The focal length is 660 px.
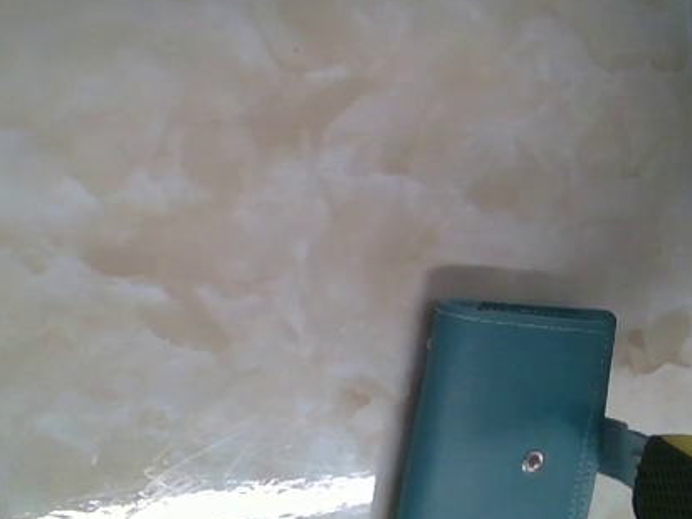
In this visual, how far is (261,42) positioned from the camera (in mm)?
192

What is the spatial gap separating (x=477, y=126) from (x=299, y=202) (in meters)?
0.072

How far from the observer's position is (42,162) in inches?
6.72

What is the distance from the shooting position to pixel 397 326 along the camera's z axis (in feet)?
0.755

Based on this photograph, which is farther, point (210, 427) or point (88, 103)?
point (210, 427)

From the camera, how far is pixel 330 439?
0.225 m

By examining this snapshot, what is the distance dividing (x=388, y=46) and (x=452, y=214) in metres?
0.062

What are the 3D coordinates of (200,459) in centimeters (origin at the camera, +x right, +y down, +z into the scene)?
(-4.5, 6.2, 20.5)

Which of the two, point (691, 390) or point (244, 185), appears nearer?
point (244, 185)

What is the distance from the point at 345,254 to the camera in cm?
21.6

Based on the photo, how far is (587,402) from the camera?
24.8 cm

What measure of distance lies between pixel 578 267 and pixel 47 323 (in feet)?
0.636

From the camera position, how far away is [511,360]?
23.1 centimetres

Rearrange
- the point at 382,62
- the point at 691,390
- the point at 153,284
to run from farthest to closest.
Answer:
the point at 691,390 → the point at 382,62 → the point at 153,284

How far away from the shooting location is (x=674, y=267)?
290 millimetres

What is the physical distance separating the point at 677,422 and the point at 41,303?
272 millimetres

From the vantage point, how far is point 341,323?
0.722 ft

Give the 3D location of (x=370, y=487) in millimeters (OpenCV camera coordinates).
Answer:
(8, 80, 236)

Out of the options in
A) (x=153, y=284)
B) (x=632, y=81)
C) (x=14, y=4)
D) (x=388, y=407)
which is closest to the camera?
(x=14, y=4)

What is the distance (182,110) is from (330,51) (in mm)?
50

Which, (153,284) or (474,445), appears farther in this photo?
(474,445)

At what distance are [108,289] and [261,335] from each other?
4.9 cm

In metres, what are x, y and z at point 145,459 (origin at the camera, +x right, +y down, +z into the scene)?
(-0.060, 0.060, 0.197)
